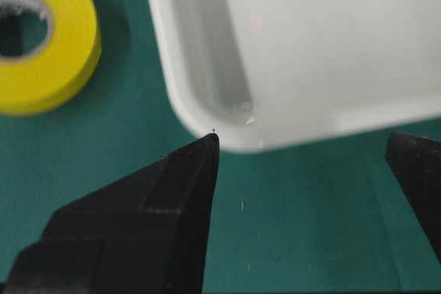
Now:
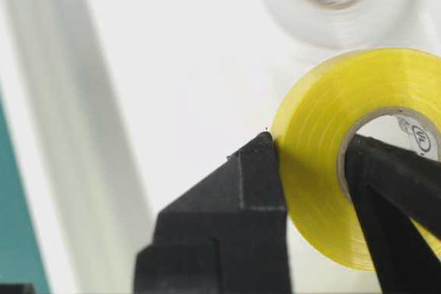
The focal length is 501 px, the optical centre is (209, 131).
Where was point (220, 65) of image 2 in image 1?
out of view
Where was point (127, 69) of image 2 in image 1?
out of view
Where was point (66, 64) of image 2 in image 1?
out of view
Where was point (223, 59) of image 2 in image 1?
out of view
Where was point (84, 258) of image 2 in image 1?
[176, 23]
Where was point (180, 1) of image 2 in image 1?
out of view
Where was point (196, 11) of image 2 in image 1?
out of view
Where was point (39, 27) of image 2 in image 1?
out of view
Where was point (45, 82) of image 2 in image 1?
out of view
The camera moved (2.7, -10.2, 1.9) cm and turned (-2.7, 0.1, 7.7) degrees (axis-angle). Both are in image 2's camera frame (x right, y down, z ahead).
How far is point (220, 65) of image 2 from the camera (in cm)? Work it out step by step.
Match in image 1: out of view, so can't triangulate
Depth by eye ~ 24.7 cm
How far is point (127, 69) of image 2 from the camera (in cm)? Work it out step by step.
Match in image 1: out of view, so can't triangulate
Depth by eye ~ 24.3 cm
